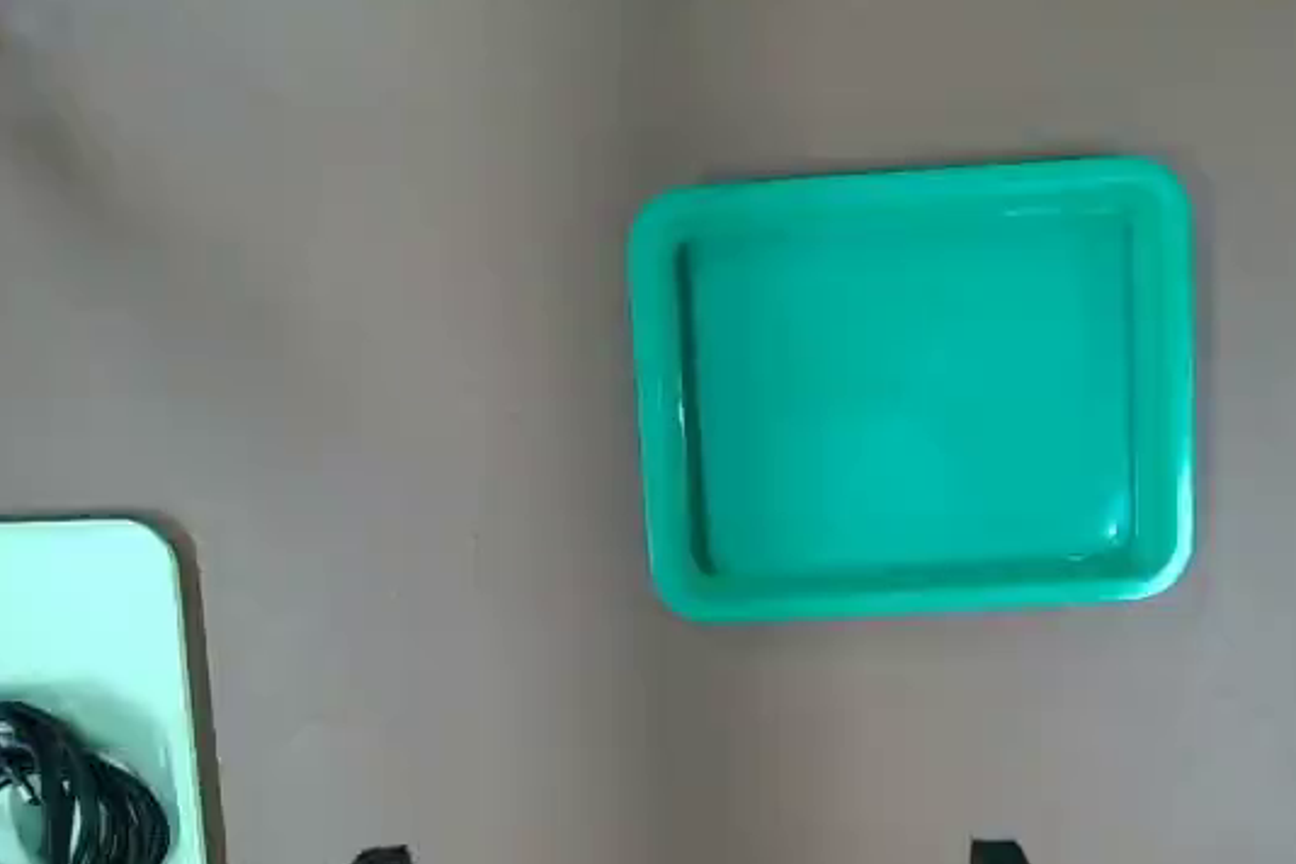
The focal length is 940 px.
Question: Grasp planning: width of the emerald-green square plastic tray @ column 913, row 379? Tell me briefly.
Answer: 0.338 metres or so.

Question: Estimate how far from the lens the pale mint-green tray @ column 78, row 610 is. Tell me briefly.
Answer: About 0.630 metres from the camera.

